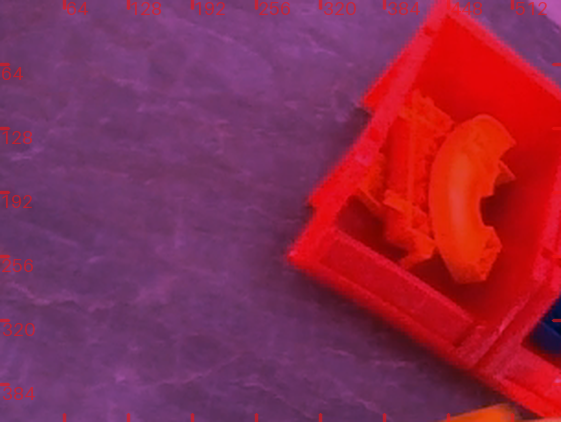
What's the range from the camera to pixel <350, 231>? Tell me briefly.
Pixel <350, 231> appears at a camera distance of 42.1 centimeters.
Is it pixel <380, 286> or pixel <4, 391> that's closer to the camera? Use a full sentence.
Of pixel <4, 391> and pixel <380, 286>, the one nearer the lens is pixel <4, 391>.
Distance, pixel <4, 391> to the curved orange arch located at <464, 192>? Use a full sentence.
The actual distance between pixel <4, 391> and the curved orange arch located at <464, 192> is close to 24.8 centimeters.
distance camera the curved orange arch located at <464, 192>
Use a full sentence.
The curved orange arch located at <464, 192> is at a depth of 39.6 centimeters.
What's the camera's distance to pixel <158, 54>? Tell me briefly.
The z-distance from the camera to pixel <158, 54> is 43.1 centimeters.
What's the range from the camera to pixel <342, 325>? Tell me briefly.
Pixel <342, 325> has a depth from the camera of 39.8 centimeters.
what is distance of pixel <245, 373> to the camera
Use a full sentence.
The distance from the camera to pixel <245, 373> comes out to 36.5 centimeters.
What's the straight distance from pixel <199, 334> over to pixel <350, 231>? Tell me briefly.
As the crow flies, pixel <199, 334> to pixel <350, 231> is 11.0 centimeters.
